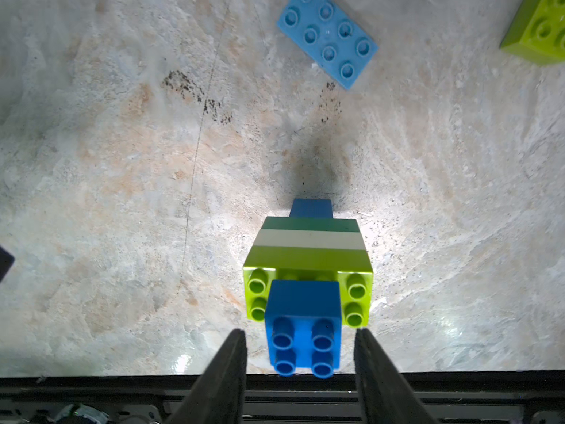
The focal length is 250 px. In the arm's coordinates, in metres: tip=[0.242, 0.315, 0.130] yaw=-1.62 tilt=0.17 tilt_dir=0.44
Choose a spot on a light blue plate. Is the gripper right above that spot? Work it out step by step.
Light blue plate: at (327, 34)
Where the gripper would land: (299, 330)
Offset right in the picture ≈ 0.009 m
Offset up in the picture ≈ 0.126 m
Picture right, in the arm's axes = (cos(yaw), sin(yaw)) = (cos(-1.62), sin(-1.62)) = (-0.049, -0.999)
Picture up, in the arm's axes = (-sin(yaw), cos(yaw)) = (0.999, -0.049)
Move = offset right × picture right + offset up × picture up = 0.009 × (-0.049, -0.999) + 0.126 × (0.999, -0.049) = (0.125, -0.015) m
Goal = tip + move = (0.242, 0.315) + (0.125, -0.015) = (0.367, 0.300) m
Length of the move = √(0.125² + (-0.015)²) = 0.126 m
Lined up (within 0.02 m)? 0.126 ≥ 0.02, so no
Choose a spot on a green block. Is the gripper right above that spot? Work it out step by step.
Green block: at (306, 251)
Where the gripper would land: (299, 330)
Offset right in the picture ≈ 0.001 m
Offset up in the picture ≈ 0.013 m
Picture right, in the arm's axes = (cos(yaw), sin(yaw)) = (cos(-1.62), sin(-1.62)) = (-0.049, -0.999)
Picture up, in the arm's axes = (-sin(yaw), cos(yaw)) = (0.999, -0.049)
Move = offset right × picture right + offset up × picture up = 0.001 × (-0.049, -0.999) + 0.013 × (0.999, -0.049) = (0.013, -0.002) m
Goal = tip + move = (0.242, 0.315) + (0.013, -0.002) = (0.255, 0.313) m
Length of the move = √(0.013² + (-0.002)²) = 0.013 m
Lined up (within 0.02 m)? 0.013 < 0.02, so yes
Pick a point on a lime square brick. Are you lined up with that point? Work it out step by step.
Lime square brick: at (550, 26)
Where the gripper would land: (299, 330)
Offset right in the picture ≈ 0.141 m
Offset up in the picture ≈ 0.126 m
Picture right, in the arm's axes = (cos(yaw), sin(yaw)) = (cos(-1.62), sin(-1.62)) = (-0.049, -0.999)
Picture up, in the arm's axes = (-sin(yaw), cos(yaw)) = (0.999, -0.049)
Move = offset right × picture right + offset up × picture up = 0.141 × (-0.049, -0.999) + 0.126 × (0.999, -0.049) = (0.119, -0.147) m
Goal = tip + move = (0.242, 0.315) + (0.119, -0.147) = (0.361, 0.168) m
Length of the move = √(0.119² + (-0.147)²) = 0.189 m
Lined up (within 0.02 m)? 0.189 ≥ 0.02, so no
